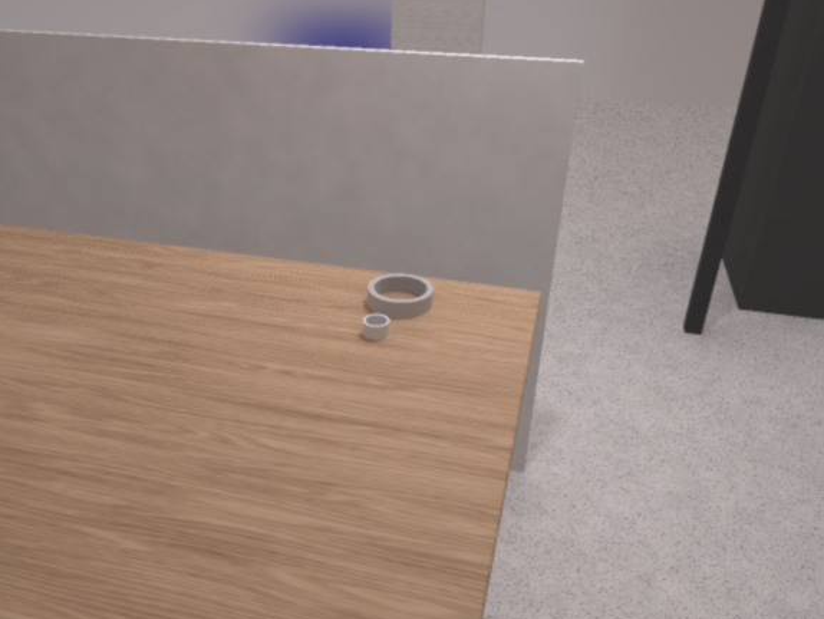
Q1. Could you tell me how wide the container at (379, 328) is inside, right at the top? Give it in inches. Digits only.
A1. 1.1

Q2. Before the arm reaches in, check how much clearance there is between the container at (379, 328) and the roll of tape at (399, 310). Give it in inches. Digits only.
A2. 1.2

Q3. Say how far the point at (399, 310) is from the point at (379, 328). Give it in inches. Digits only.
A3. 2.6

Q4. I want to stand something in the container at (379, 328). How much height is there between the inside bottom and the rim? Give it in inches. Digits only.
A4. 0.6

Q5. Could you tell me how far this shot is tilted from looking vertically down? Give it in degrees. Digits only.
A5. 62

